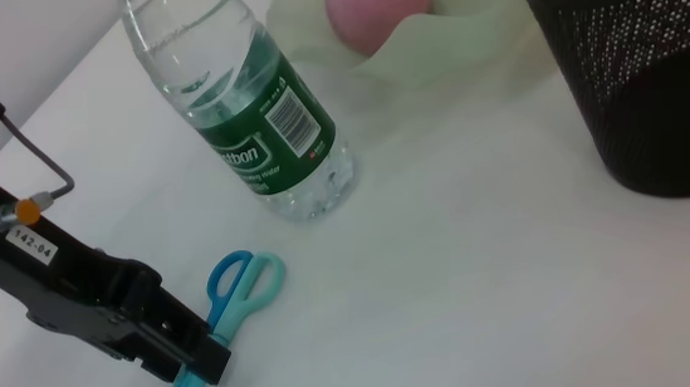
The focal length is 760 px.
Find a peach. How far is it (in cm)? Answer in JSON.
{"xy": [378, 3], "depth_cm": 43.5}
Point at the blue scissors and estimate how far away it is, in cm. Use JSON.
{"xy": [224, 310], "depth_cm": 40.8}
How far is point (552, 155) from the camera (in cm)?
35.1
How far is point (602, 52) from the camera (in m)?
0.255
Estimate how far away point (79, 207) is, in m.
0.606
